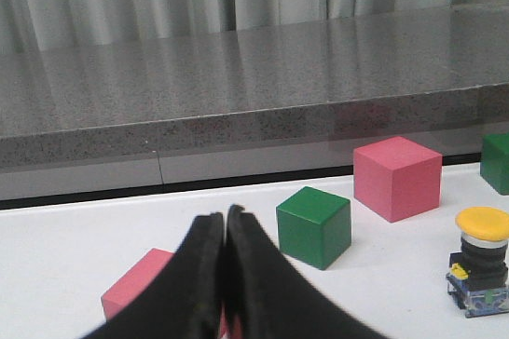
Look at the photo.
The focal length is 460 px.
Does moving the green cube at x=312, y=218 a short way to the left in the image take it farther from the pink cube at x=395, y=169?
Yes.
Which way should the wrist shift in the image, left or right, to go from hovering above the pink cube at x=395, y=169 to hovering above the green cube at x=312, y=218?
Left.
